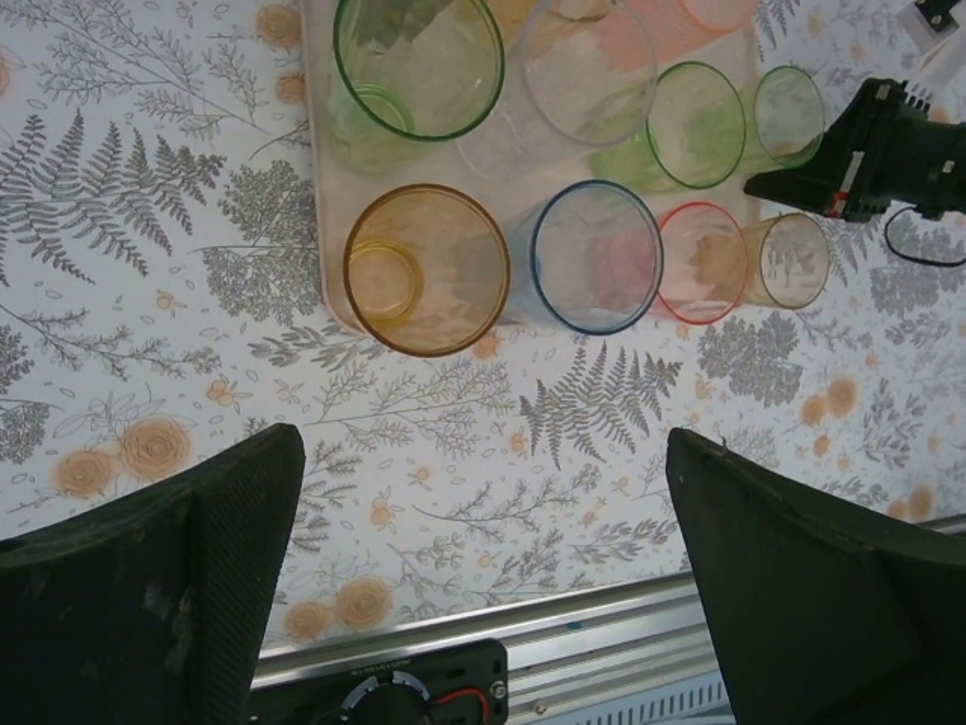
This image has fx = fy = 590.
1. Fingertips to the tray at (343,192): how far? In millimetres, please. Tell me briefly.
Looks like 303 millimetres.
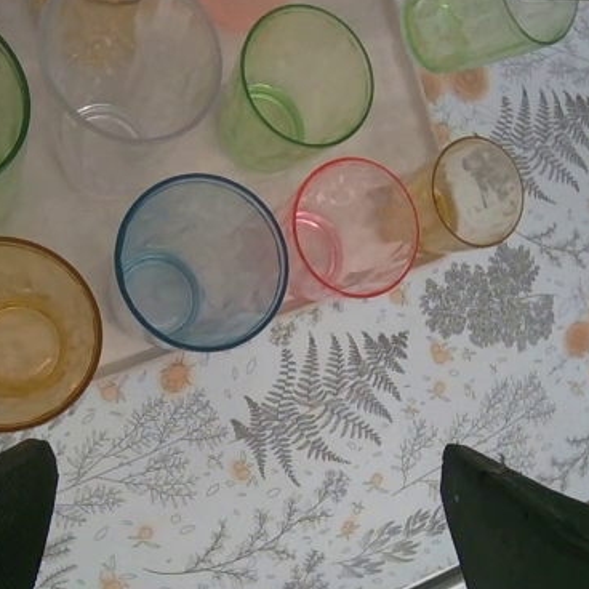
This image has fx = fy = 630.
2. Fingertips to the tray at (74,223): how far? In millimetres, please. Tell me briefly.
Looks like 305 millimetres.
